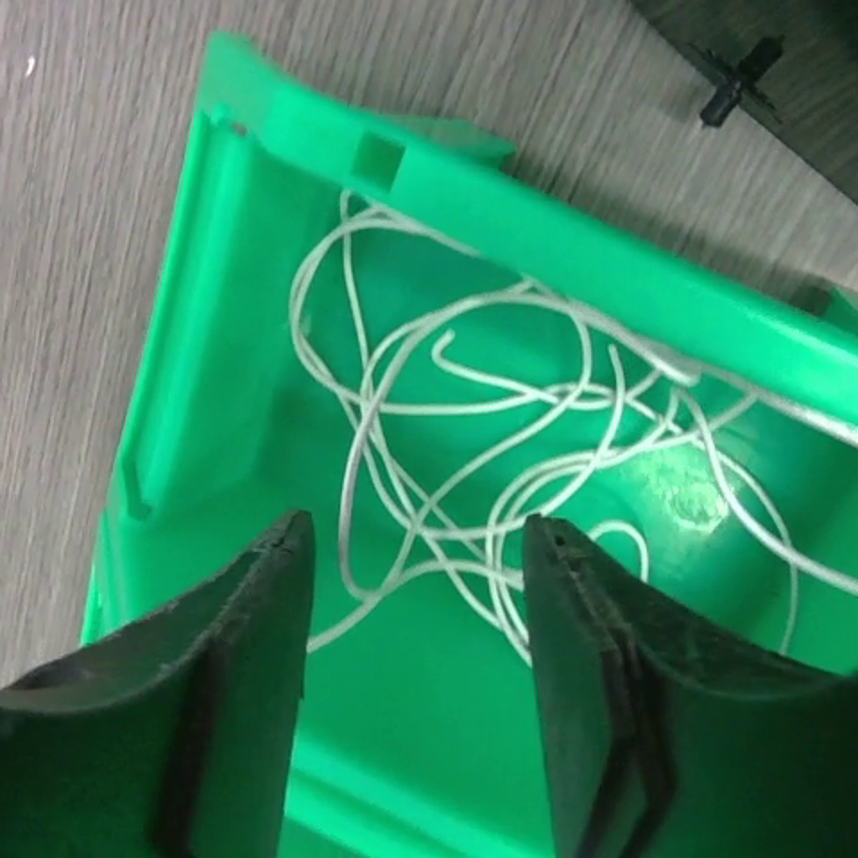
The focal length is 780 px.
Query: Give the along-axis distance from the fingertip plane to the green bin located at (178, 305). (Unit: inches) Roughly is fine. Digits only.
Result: 2
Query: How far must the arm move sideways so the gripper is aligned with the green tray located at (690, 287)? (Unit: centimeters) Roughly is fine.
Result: 4 right
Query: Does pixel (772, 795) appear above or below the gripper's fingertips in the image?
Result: below
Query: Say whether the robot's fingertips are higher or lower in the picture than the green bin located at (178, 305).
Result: lower
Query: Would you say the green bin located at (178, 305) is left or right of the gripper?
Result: left
